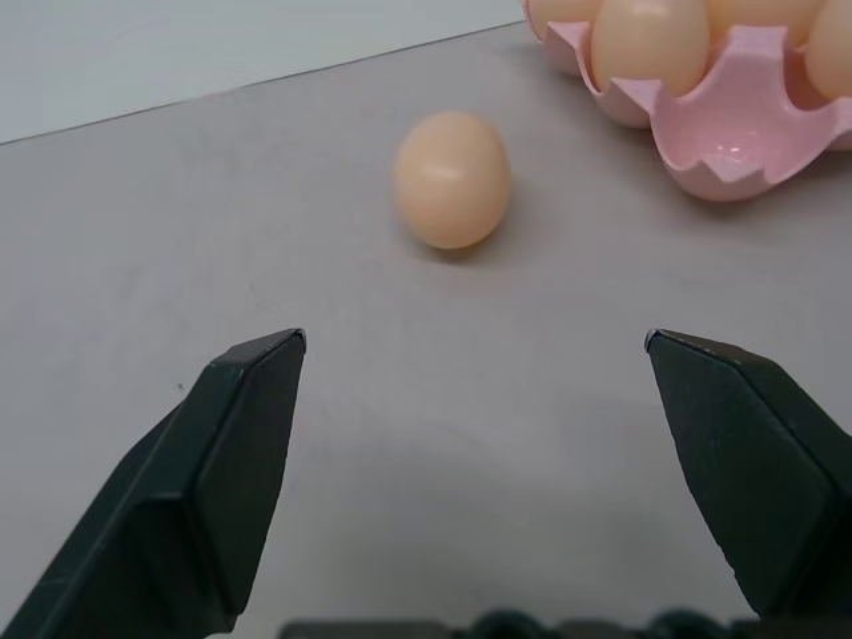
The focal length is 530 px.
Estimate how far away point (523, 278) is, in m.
0.164
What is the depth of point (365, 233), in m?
0.184
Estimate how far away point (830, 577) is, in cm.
6.0
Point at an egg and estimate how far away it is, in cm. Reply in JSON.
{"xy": [453, 177], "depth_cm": 15.5}
